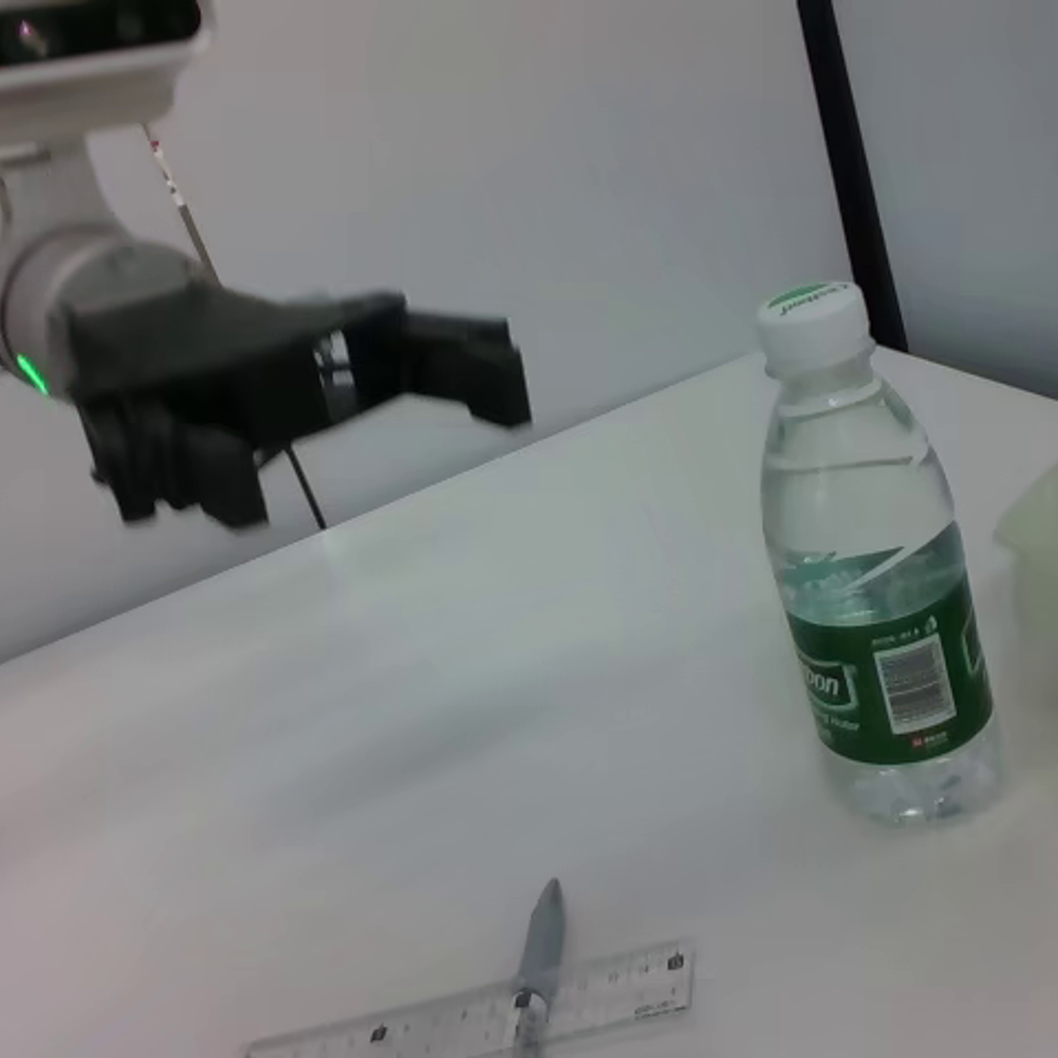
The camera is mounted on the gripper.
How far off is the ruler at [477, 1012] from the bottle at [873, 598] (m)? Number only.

0.177

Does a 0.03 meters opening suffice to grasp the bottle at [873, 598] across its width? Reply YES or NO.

NO

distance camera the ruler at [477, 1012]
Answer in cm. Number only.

41.6

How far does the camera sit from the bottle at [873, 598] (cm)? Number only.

40.1

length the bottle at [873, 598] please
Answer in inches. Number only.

6.9

